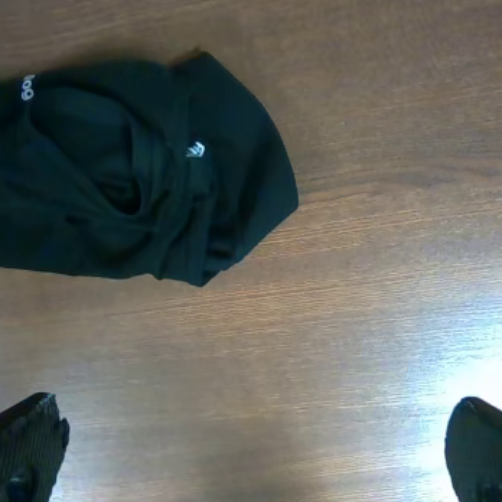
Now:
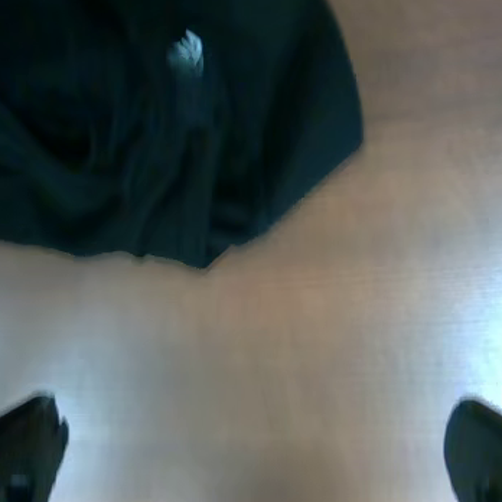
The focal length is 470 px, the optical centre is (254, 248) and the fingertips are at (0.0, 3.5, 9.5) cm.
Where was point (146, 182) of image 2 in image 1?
[167, 227]
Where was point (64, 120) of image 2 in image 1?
[116, 189]
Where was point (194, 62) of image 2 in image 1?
[199, 157]
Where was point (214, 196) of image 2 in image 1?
[208, 237]
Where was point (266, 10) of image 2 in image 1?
[239, 129]
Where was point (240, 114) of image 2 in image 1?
[225, 187]
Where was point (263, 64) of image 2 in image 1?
[238, 158]
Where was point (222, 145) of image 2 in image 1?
[214, 205]
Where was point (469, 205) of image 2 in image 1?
[365, 241]
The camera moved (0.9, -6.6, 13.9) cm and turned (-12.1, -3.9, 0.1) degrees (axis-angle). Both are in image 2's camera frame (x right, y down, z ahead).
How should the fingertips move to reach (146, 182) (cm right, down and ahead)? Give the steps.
In image 1: (167, 227)
Lens distortion: small
With the camera's turn undone = (167, 227) rotated by (12.1, 3.9, -0.1) degrees = (197, 126)
Shift in y = 126 - 182 = -56 px
Pixels from centre = 126 - 248 = -122 px
Depth = (focal length * move down - pixels from centre * move ahead) / shift = (470 * (-6.6) - (-122) * 13.9) / (-56) = (-3102 - (-1695.8)) / (-56) = -1406.2 / (-56) = 25.1 cm
Right of the camera = (x - centre x) * depth / focal length = (146 - 254) * 25.1 / 470 = -5.8 cm
Down from the camera = (y - centre y) * depth / focal length = (182 - 248) * 25.1 / 470 = -3.5 cm
From the fingertips = (right, down, depth) - fingertips = (-5.8, -3.5, 25.1) - (0.0, 3.5, 9.5) = (-5.8, -7.0, 15.6) cm
Between the fingers? no
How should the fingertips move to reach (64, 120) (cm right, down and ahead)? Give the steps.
In image 1: (116, 189)
Lens distortion: small
With the camera's turn undone = (116, 189) rotated by (12.1, 3.9, -0.1) degrees = (144, 86)
Shift in x = 144 - 64 = 80 px
Pixels from centre = 144 - 254 = -110 px
Depth = (focal length * move right - pixels from centre * move ahead) / shift = (470 * 0.9 - (-110) * 13.9) / 80 = (423 - (-1529)) / 80 = 1952 / 80 = 24.4 cm
Right of the camera = (x - centre x) * depth / focal length = (64 - 254) * 24.4 / 470 = -9.9 cm
Down from the camera = (y - centre y) * depth / focal length = (120 - 248) * 24.4 / 470 = -6.6 cm
From the fingertips = (right, down, depth) - fingertips = (-9.9, -6.6, 24.4) - (0.0, 3.5, 9.5) = (-9.9, -10.1, 14.9) cm
Between the fingers? no
